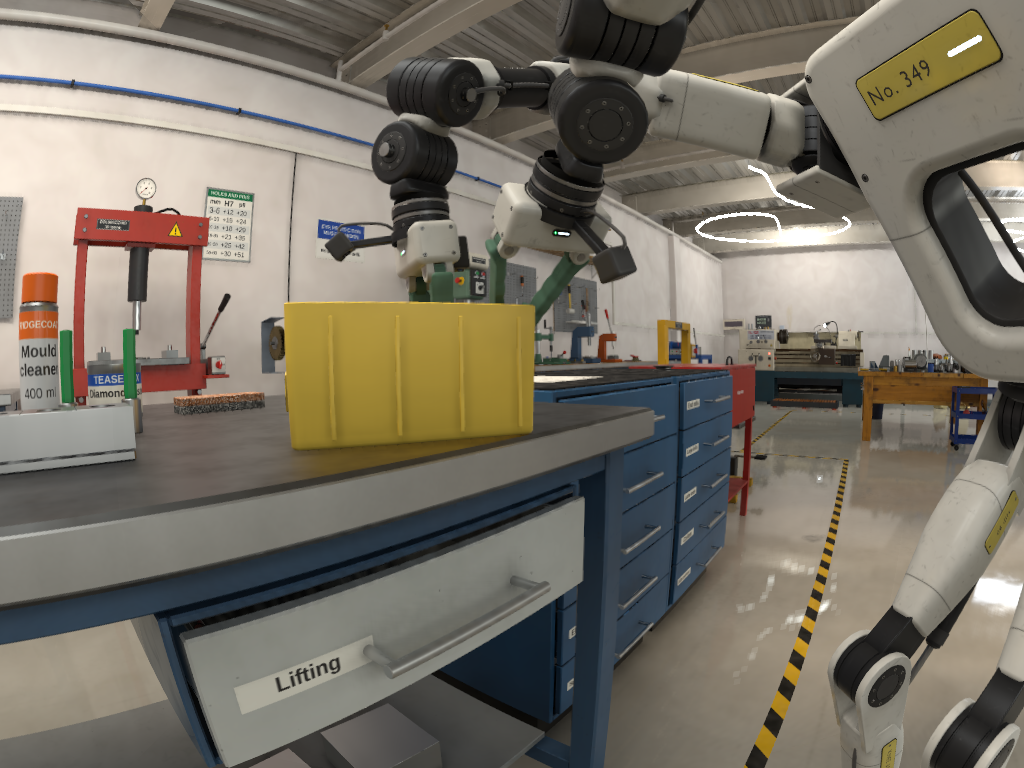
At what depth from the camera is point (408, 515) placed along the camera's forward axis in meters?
0.371

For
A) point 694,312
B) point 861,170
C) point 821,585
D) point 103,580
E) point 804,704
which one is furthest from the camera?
point 694,312

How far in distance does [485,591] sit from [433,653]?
11.4 centimetres

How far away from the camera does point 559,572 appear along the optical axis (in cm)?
55.6

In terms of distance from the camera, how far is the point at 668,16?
277mm

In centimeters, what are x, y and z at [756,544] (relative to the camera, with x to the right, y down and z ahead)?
(119.9, 78.7, 221.5)

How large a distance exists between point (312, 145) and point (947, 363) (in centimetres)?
653.4

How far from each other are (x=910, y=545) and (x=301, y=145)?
424.9 centimetres

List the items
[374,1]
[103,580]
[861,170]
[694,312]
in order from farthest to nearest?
1. [694,312]
2. [374,1]
3. [861,170]
4. [103,580]

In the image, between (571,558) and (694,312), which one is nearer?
(571,558)

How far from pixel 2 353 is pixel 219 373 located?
127.3 cm

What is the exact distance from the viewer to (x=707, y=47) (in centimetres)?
312.6

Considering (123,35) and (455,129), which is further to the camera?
(455,129)

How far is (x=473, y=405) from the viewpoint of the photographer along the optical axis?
1.530 ft

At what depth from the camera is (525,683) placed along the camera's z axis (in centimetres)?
101.4

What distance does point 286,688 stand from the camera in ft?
0.956

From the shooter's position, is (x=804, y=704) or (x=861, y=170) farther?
(x=804, y=704)

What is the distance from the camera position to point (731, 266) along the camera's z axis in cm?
1004.2

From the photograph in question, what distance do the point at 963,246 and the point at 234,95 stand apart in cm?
350.2

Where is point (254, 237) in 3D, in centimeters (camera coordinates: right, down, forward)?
(-157.1, -89.4, 274.7)

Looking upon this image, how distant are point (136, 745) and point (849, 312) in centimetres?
1103.2

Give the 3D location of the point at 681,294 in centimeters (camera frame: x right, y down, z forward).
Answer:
(275.2, -145.3, 787.1)

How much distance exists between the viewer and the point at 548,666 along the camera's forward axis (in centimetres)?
97.0
